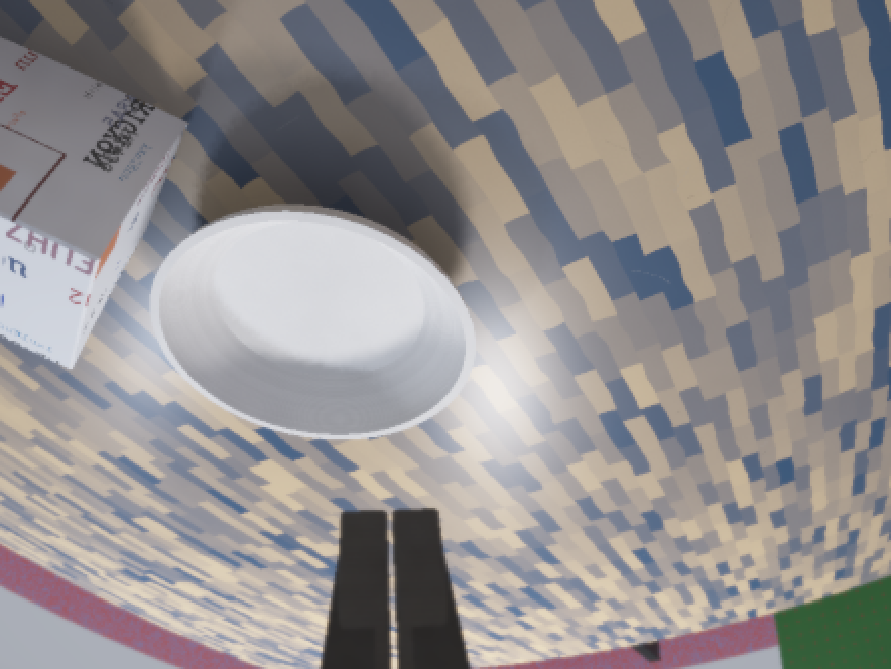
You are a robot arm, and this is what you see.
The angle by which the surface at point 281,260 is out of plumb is 90 deg.
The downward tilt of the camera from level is 43 deg.
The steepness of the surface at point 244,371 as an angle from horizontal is 45 deg.
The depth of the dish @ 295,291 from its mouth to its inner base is 1.9 cm.
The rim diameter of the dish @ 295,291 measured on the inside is 10.5 cm.
